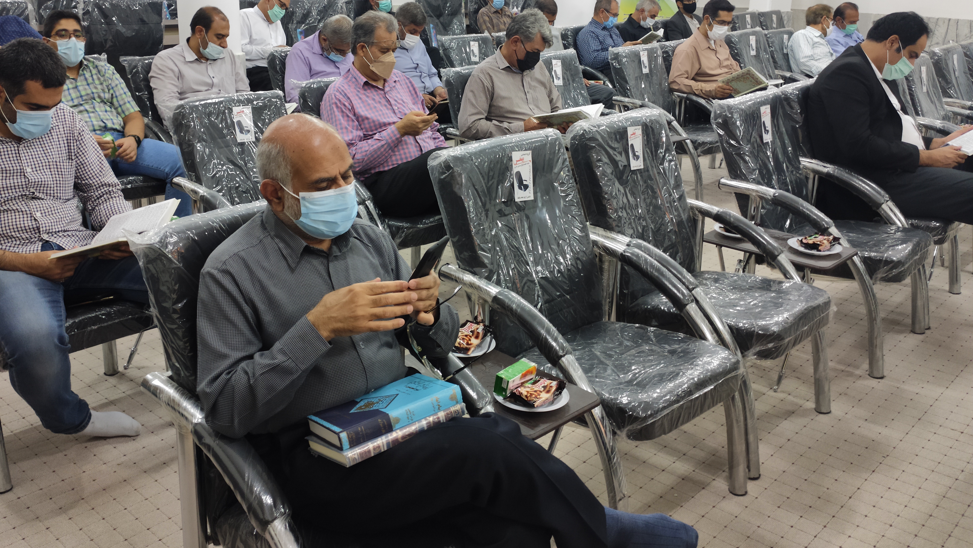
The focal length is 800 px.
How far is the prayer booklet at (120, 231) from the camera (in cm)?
262.3
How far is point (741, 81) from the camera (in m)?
5.504
